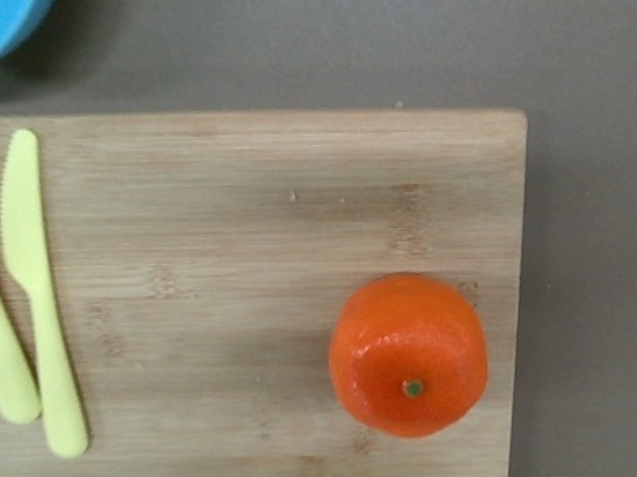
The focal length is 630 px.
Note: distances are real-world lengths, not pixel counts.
From pixel (105, 189) to pixel (38, 83) it is 6 cm.
From pixel (369, 153) to pixel (271, 332) it is 10 cm.
From pixel (92, 450) to pixel (206, 262) it is 13 cm.
From the lens, pixel (271, 332) is about 33 cm away.
Along the camera's viewing axis, pixel (52, 241) is 32 cm out.
In camera coordinates, pixel (369, 153) has a depth of 30 cm.
